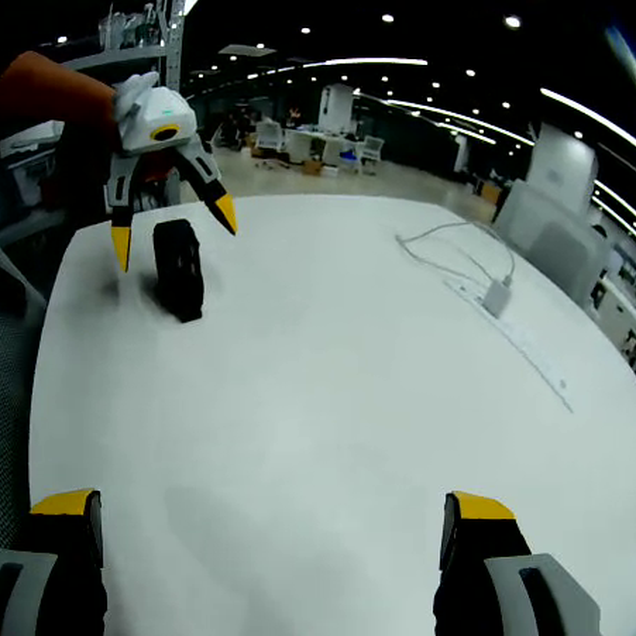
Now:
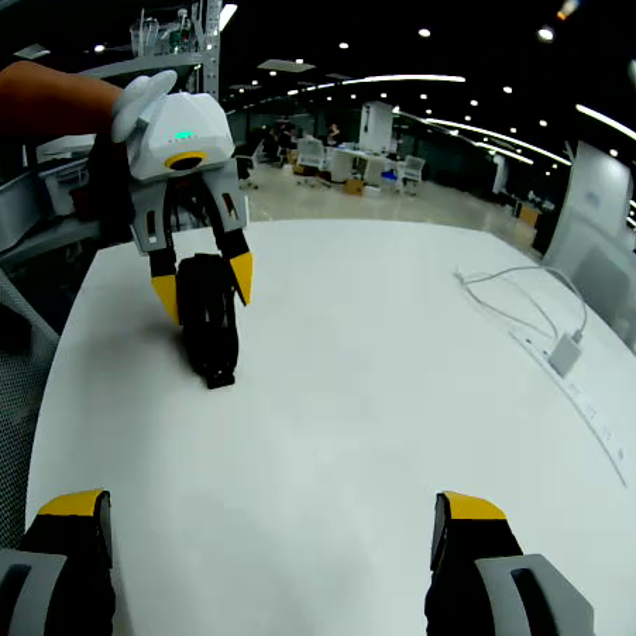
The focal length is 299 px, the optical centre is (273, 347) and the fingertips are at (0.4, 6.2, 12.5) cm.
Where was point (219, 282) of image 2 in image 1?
[187, 237]
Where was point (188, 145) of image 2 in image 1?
[169, 119]
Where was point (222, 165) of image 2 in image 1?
[189, 139]
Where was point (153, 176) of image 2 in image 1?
[139, 148]
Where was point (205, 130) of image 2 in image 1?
[179, 109]
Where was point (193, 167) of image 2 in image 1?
[171, 138]
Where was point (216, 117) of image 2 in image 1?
[183, 102]
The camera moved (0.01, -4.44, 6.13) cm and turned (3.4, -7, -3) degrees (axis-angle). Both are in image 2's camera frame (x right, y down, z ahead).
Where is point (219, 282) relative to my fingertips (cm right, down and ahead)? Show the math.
In image 1: (187, 237)
Lens distortion: too large to triangulate
Estimated depth: about 22.2 cm
Right of the camera = (x - centre x) * depth / focal length = (219 - 273) * 22.2 / 299 = -4.0 cm
Down from the camera = (y - centre y) * depth / focal length = (282 - 347) * 22.2 / 299 = -4.8 cm
From the fingertips = (right, down, depth) - fingertips = (-4.0, -4.8, 22.2) - (0.4, 6.2, 12.5) = (-4.4, -11.0, 9.7) cm
Would the fingertips close on that exact spot? no
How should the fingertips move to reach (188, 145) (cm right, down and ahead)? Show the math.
In image 1: (169, 119)
Lens distortion: too large to triangulate
Estimated depth: about 15.8 cm
Right of the camera: about -5.6 cm
Down from the camera: about -13.2 cm
From the fingertips = (right, down, depth) - fingertips = (-5.6, -13.2, 15.8) - (0.4, 6.2, 12.5) = (-6.0, -19.4, 3.3) cm
Would the fingertips close on that exact spot? no
